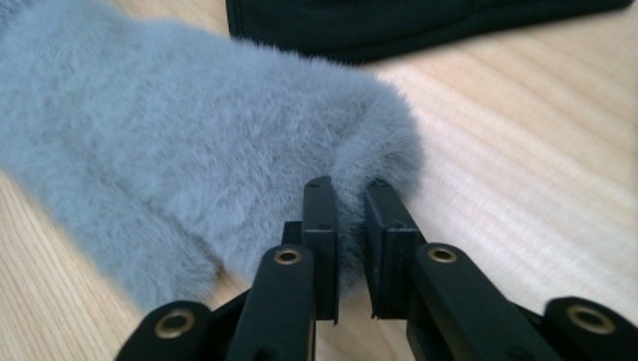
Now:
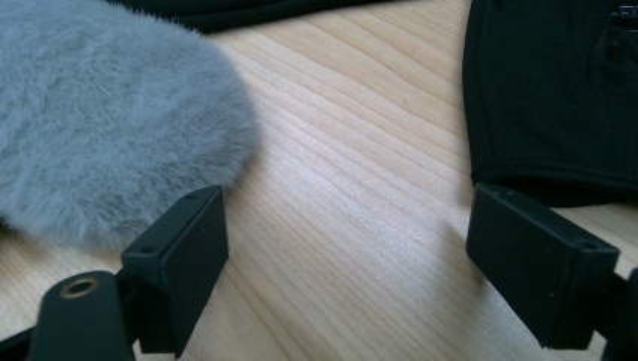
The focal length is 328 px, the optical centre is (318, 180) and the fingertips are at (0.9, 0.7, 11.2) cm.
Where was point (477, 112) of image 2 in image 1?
out of view
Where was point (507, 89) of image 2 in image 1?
out of view
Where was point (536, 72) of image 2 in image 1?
out of view
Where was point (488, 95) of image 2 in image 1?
out of view
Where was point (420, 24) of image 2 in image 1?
[596, 51]
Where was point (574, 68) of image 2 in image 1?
out of view
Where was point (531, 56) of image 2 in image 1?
out of view
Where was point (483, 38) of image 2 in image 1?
out of view
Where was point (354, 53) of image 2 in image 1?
[518, 90]
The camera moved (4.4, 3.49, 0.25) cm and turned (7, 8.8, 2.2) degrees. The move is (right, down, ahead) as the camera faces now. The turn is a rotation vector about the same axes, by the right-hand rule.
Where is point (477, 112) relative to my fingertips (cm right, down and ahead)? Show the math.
Same point in image 1: out of view, so can't triangulate
Estimated depth ≈ 11.9 cm
Right of the camera = (x - centre x) × depth / focal length = (477 - 318) × 11.9 / 328 = 5.8 cm
Down from the camera = (y - centre y) × depth / focal length = (112 - 180) × 11.9 / 328 = -2.5 cm
Offset = (right, down, depth) - fingertips = (5.8, -2.5, 11.9) - (0.9, 0.7, 11.2) = (4.9, -3.2, 0.7) cm
Would the fingertips close on that exact spot? no
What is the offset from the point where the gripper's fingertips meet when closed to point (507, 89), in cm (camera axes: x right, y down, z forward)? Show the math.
Same point in image 1: out of view, so can't triangulate
Estimated depth ≈ 11.9 cm
Right of the camera = (x - centre x) × depth / focal length = (507 - 318) × 11.9 / 328 = 6.9 cm
Down from the camera = (y - centre y) × depth / focal length = (89 - 180) × 11.9 / 328 = -3.3 cm
Offset = (right, down, depth) - fingertips = (6.9, -3.3, 11.9) - (0.9, 0.7, 11.2) = (6.0, -4.0, 0.7) cm
Would the fingertips close on that exact spot? no
